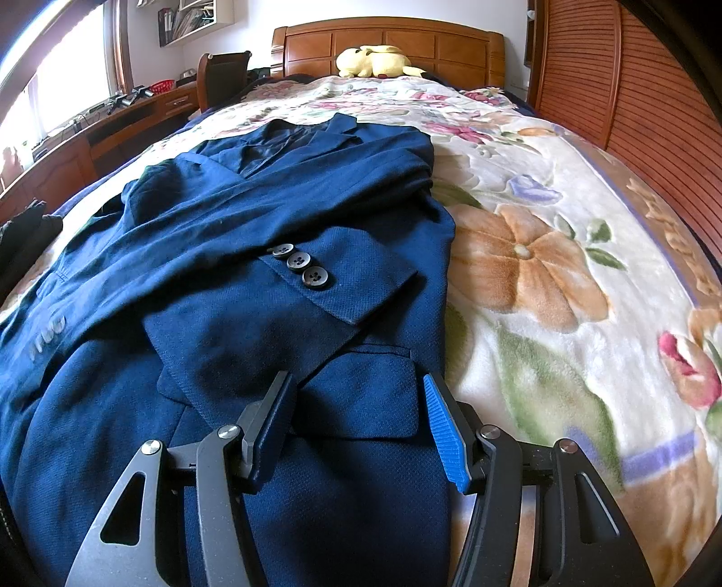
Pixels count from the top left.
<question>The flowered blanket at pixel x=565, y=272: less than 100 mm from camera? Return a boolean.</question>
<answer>false</answer>
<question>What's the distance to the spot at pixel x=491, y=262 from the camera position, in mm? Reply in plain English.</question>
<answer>The distance between the lens and the spot at pixel x=491, y=262 is 173 mm.</answer>
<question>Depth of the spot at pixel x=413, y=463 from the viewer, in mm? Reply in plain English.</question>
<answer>The spot at pixel x=413, y=463 appears at a camera distance of 90 mm.</answer>
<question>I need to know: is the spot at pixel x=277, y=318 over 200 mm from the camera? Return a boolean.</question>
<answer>false</answer>
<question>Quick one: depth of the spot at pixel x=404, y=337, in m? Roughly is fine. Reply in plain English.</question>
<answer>In this image, the depth of the spot at pixel x=404, y=337 is roughly 0.12 m.</answer>
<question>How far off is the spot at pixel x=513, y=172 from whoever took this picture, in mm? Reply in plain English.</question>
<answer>The spot at pixel x=513, y=172 appears at a camera distance of 301 mm.</answer>
